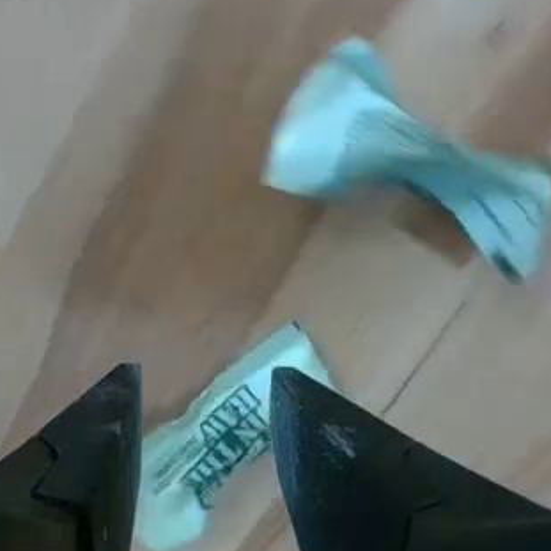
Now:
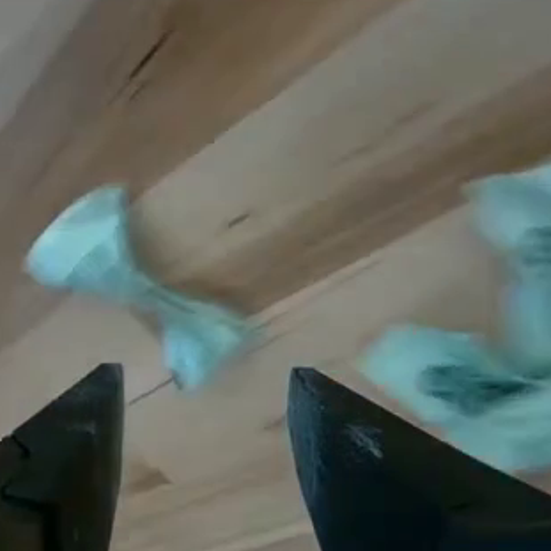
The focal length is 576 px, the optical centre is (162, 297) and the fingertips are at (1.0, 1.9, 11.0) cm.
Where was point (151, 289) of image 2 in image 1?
[441, 146]
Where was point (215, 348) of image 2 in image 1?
[542, 201]
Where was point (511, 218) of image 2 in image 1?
out of view
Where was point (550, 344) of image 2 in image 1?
out of view
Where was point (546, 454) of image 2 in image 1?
out of view
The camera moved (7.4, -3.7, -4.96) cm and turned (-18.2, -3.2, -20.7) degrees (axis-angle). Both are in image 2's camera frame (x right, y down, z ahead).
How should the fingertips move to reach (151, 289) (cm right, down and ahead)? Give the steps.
In image 1: (441, 146)
Lens distortion: small
Corrected for the turn = (441, 146) rotated by (18.2, 3.2, 20.7) degrees = (594, 61)
Parallax in x = 594 - 151 = 443 px
Pixels from centre = 594 - 162 = 432 px
Depth = (focal length · move right - pixels from centre · move ahead) / parallax = (576 · 7.4 - 432 · (-4.96)) / 443 = (4262.4 - (-2142.72)) / 443 = 6405.12 / 443 = 14.5 cm
Right of the camera = (x - centre x) · depth / focal length = (151 - 162) · 14.5 / 576 = -0.3 cm
Down from the camera = (y - centre y) · depth / focal length = (289 - 297) · 14.5 / 576 = -0.2 cm
Offset = (right, down, depth) - fingertips = (-0.3, -0.2, 14.5) - (1.0, 1.9, 11.0) = (-1.3, -2.1, 3.5) cm
Between the fingers? no
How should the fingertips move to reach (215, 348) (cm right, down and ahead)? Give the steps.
In image 1: (542, 201)
Lens distortion: small
Corrected for the turn = (542, 201) rotated by (18.2, 3.2, 20.7) degrees = (664, 163)
Parallax in x = 664 - 215 = 449 px
Pixels from centre = 664 - 162 = 502 px
Depth = (focal length · move right - pixels from centre · move ahead) / parallax = (576 · 7.4 - 502 · (-4.96)) / 449 = (4262.4 - (-2489.92)) / 449 = 6752.32 / 449 = 15.0 cm
Right of the camera = (x - centre x) · depth / focal length = (215 - 162) · 15.0 / 576 = 1.4 cm
Down from the camera = (y - centre y) · depth / focal length = (348 - 297) · 15.0 / 576 = 1.3 cm
Offset = (right, down, depth) - fingertips = (1.4, 1.3, 15.0) - (1.0, 1.9, 11.0) = (0.4, -0.6, 4.0) cm
Between the fingers? no
